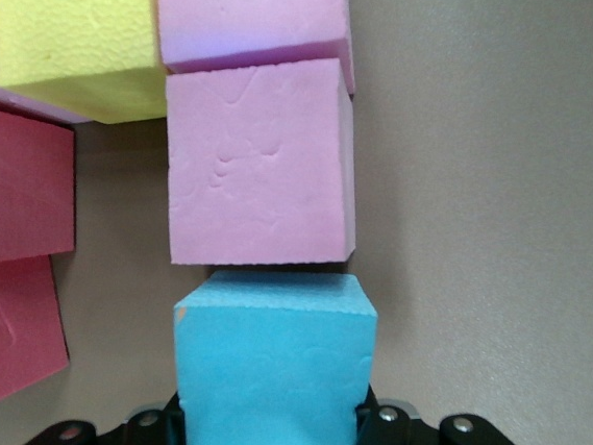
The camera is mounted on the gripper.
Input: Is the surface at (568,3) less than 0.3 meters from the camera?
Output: yes
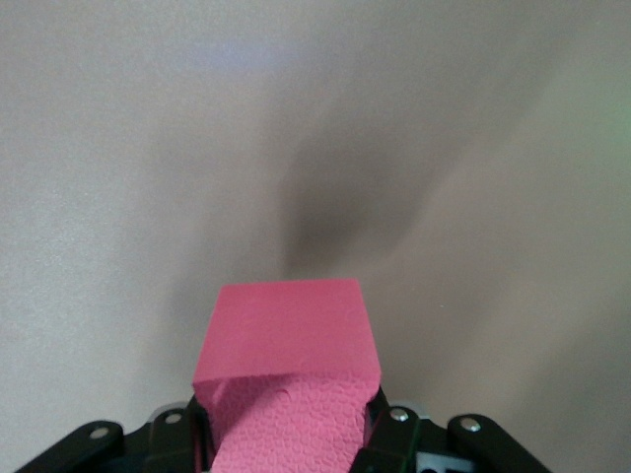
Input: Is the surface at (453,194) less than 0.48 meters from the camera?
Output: yes
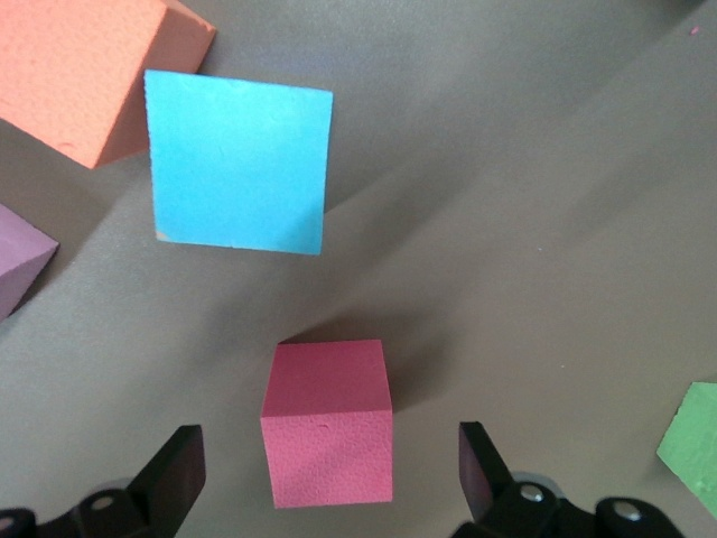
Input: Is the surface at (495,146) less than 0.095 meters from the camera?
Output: no
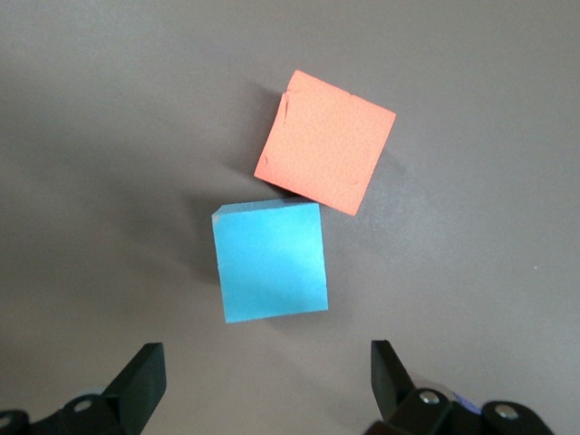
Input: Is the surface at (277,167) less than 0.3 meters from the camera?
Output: yes
